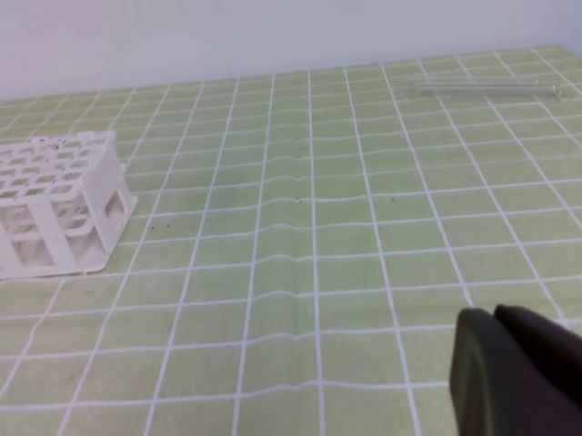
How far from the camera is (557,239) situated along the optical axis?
14.98 inches

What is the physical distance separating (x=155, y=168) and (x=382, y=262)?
0.265m

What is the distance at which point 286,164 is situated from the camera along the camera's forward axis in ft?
1.700

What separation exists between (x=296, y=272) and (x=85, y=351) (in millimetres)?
145

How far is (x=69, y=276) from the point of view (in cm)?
41.1

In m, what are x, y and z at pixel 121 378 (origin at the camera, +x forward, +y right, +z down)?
(0.323, -0.093, 0.084)

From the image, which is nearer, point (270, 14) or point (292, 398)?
point (292, 398)

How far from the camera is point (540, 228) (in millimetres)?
394

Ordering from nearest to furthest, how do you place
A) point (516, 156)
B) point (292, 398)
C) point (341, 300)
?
point (292, 398), point (341, 300), point (516, 156)

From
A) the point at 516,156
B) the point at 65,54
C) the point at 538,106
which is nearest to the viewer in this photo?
the point at 516,156

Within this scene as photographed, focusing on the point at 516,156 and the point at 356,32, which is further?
the point at 356,32

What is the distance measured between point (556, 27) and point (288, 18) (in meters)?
0.339

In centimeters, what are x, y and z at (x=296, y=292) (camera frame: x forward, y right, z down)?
(36.7, 1.0, 3.9)

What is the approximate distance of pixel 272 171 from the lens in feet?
1.677

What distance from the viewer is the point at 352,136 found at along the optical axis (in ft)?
1.811

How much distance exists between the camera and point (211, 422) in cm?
29.1

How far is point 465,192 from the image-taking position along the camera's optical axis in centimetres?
44.4

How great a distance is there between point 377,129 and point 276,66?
24.5 cm

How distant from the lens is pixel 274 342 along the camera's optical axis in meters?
0.331

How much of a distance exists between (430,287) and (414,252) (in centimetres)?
3.9

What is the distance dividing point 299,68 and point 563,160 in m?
0.385

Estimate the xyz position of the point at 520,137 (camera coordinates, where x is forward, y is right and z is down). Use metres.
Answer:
(0.508, 0.218, -0.088)

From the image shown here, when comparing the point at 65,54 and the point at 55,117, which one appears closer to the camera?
the point at 55,117
